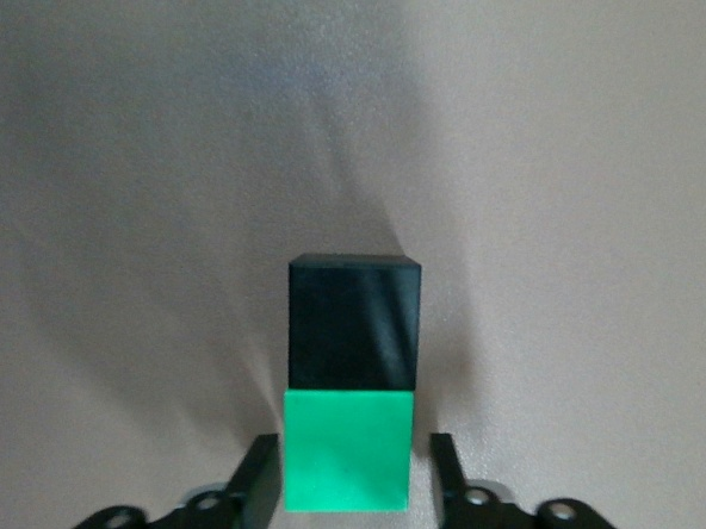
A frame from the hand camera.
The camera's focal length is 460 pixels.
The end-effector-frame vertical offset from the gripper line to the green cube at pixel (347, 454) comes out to 2.2 cm up.
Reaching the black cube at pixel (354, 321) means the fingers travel 0.3 cm right, 5.6 cm up and 4.0 cm back.
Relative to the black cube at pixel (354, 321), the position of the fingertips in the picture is lower.
